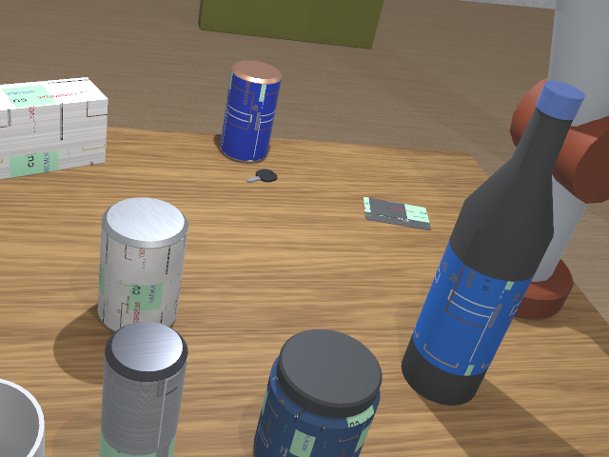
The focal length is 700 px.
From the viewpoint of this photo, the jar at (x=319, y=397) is 483 millimetres away.
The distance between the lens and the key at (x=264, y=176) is 914 millimetres.
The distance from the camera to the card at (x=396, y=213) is 908 millimetres.
